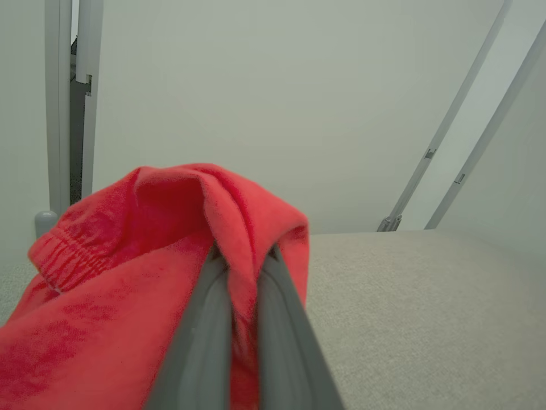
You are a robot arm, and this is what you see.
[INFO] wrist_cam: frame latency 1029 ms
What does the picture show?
A grey gripper holds a red piece of fabric above a speckled grey surface, with pale panels and metal frames behind.

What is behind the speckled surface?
Pale, smooth panels stand behind the speckled surface.

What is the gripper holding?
A red cloth garment

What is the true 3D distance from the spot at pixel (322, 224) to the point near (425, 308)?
62.9 centimetres.

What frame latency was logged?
The logged frame latency was 1029 ms.

